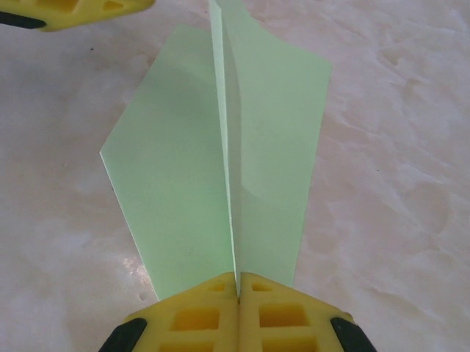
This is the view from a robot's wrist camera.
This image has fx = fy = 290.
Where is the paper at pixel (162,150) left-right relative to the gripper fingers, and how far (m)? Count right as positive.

-0.03

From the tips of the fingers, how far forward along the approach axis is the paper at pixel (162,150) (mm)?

60

